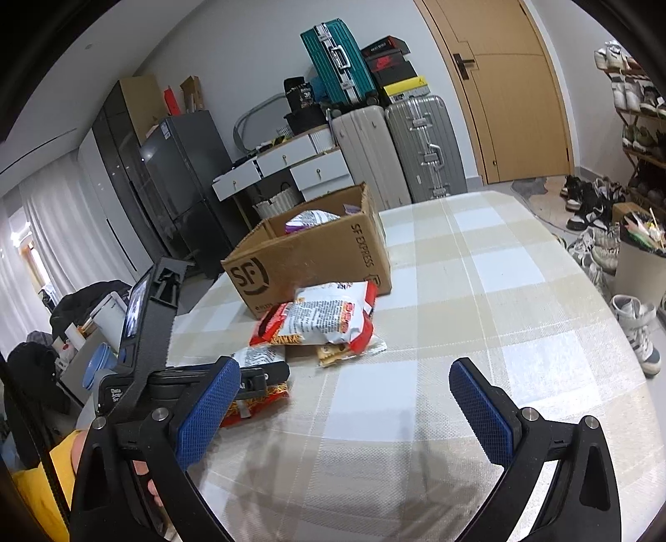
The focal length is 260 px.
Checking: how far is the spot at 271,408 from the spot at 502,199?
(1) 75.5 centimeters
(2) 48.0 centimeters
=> (2) 48.0 centimeters
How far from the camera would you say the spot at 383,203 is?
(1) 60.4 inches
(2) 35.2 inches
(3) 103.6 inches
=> (1) 60.4 inches
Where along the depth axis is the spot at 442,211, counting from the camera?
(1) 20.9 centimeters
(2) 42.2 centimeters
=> (2) 42.2 centimeters
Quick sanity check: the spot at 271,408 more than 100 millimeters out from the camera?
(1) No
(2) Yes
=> (2) Yes
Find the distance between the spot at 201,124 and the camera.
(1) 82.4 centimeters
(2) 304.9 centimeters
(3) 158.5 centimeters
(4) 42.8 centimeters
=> (3) 158.5 centimeters
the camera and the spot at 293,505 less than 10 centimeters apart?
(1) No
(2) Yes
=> (1) No
